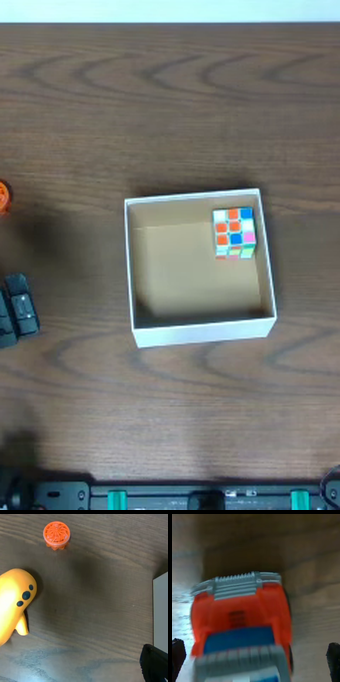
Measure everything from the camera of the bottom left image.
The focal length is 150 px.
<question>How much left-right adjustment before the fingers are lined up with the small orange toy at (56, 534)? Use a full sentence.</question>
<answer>Seen from the wrist camera, the small orange toy at (56, 534) is offset from the fingertips by 2.0 centimetres to the left.</answer>
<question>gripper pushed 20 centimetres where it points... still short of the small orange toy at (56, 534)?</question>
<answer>Yes.</answer>
